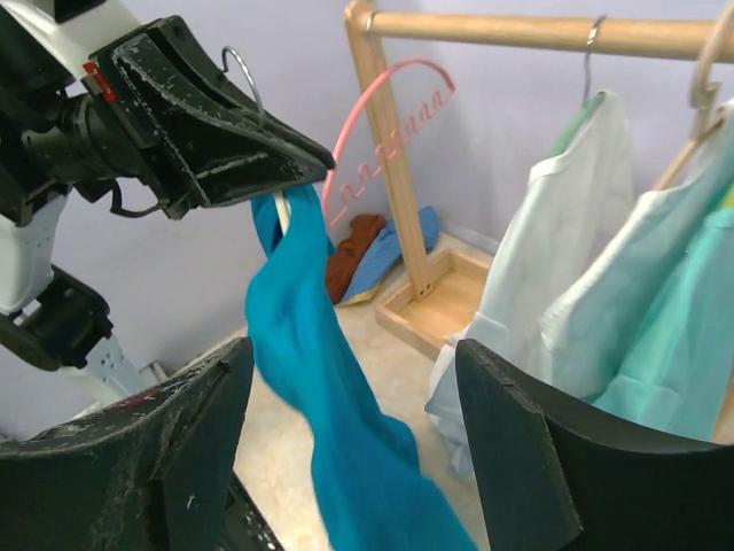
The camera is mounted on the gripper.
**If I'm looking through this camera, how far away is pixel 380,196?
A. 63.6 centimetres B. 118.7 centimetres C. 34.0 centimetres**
B

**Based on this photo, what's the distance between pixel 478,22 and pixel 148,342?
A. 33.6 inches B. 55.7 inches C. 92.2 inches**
A

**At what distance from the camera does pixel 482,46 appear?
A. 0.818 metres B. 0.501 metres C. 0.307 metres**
A

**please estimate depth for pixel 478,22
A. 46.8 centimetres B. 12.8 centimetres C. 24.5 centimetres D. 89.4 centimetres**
A

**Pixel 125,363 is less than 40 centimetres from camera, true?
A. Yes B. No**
B

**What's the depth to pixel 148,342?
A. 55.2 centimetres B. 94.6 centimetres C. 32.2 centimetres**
B

